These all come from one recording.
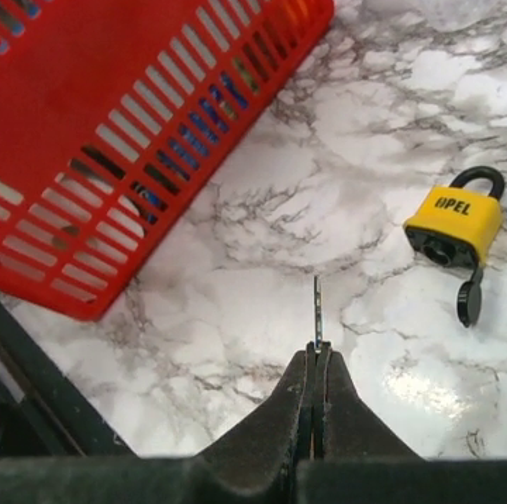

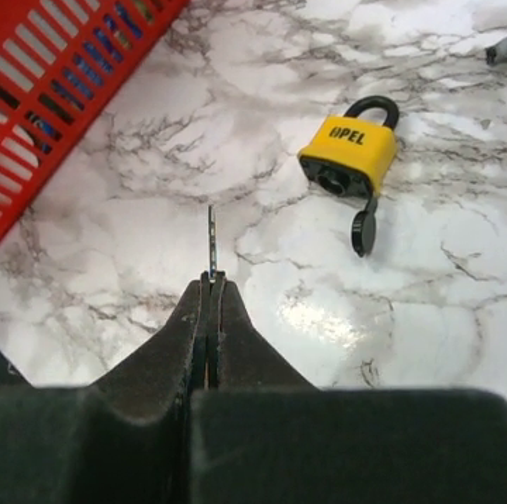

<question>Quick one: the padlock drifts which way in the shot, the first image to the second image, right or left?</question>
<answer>left</answer>
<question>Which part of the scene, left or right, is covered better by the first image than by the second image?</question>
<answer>left</answer>
